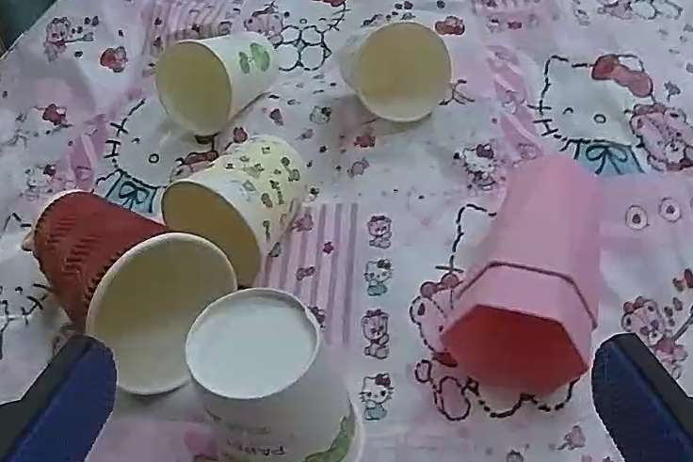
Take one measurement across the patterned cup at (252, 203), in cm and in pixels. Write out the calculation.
Actual size ≈ 5.6 cm
Endpoints: (206, 168), (286, 229)
Size in pixels = √((286 − 206)² + (229 − 168)²) = 101 px
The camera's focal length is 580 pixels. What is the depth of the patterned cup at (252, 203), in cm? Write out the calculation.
Depth = focal length × actual size / size in pixels = 580 × 5.6 / 101 = 32.2 cm
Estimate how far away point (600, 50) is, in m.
0.43
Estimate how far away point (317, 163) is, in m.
0.41
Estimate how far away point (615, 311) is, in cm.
27.8
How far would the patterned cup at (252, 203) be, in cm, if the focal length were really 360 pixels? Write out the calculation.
Depth = focal length × actual size / size in pixels = 360 × 5.6 / 101 = 20.0 cm
